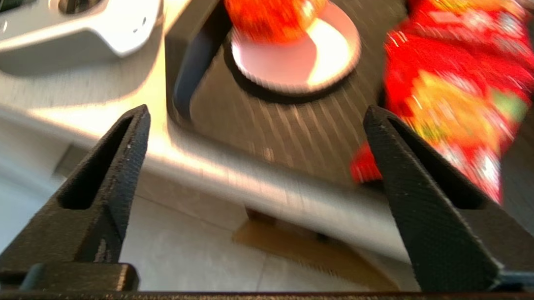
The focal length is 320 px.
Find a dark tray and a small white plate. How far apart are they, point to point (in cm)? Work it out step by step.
Dark tray: at (300, 133), depth ≈ 24.5 cm
Small white plate: at (296, 68), depth ≈ 26.1 cm
Difference across the image ≈ 5.4 cm
Depth difference = 26.1 - 24.5 = 1.6 cm
Distance = sqrt(difference across the image^2 + depth difference^2) = sqrt(5.4^2 + 1.6^2) = 5.6 cm
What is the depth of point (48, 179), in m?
1.054
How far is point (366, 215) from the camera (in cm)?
22.7
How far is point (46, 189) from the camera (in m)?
1.052
